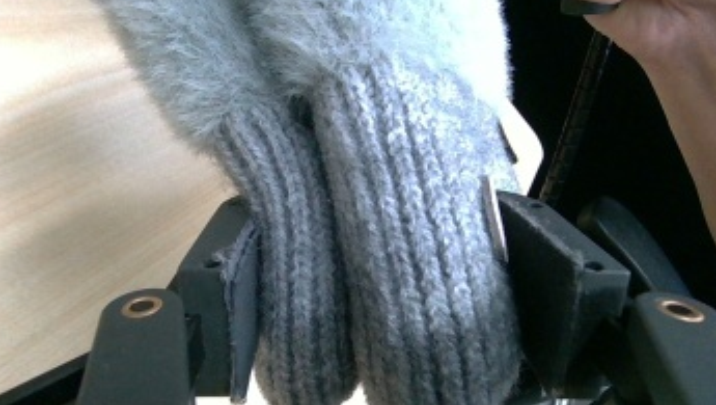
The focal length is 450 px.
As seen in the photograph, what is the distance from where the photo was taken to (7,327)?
142mm

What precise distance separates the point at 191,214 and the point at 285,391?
13.6 centimetres

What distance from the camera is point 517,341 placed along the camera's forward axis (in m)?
0.083

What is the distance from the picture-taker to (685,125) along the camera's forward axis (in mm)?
250

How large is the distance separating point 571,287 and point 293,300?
46mm

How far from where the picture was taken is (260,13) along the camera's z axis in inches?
3.44

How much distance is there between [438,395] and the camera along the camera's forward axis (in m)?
0.076

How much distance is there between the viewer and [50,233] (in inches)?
6.32

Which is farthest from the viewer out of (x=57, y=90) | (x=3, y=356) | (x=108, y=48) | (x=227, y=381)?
(x=108, y=48)

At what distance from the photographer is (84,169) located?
0.178 m

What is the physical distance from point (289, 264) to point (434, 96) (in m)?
0.041

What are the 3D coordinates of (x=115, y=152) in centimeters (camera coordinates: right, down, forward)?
(-10.4, -2.1, 18.9)

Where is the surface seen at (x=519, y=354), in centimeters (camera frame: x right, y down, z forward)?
(2.9, 2.8, 8.3)

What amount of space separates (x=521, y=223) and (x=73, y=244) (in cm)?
15.9

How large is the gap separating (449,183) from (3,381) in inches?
5.93

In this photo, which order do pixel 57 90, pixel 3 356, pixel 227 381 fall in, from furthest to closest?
pixel 57 90 > pixel 3 356 > pixel 227 381

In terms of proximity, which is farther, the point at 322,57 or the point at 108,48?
the point at 108,48

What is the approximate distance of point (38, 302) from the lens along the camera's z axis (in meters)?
0.150

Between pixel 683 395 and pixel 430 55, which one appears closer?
pixel 683 395

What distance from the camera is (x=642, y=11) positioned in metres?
0.204

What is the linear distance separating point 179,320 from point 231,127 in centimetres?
4.0

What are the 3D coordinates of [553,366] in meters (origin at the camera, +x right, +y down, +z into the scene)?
(0.032, 0.027, 0.076)

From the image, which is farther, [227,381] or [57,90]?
[57,90]
